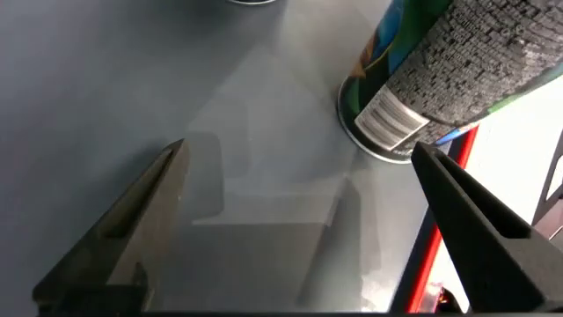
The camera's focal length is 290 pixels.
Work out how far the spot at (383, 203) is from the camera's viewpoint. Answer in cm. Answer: 15.1
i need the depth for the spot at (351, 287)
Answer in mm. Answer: 135
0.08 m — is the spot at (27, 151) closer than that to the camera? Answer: No
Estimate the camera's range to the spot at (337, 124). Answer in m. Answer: 0.165
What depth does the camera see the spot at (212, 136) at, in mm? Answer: 153
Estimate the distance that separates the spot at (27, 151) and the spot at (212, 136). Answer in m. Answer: 0.088
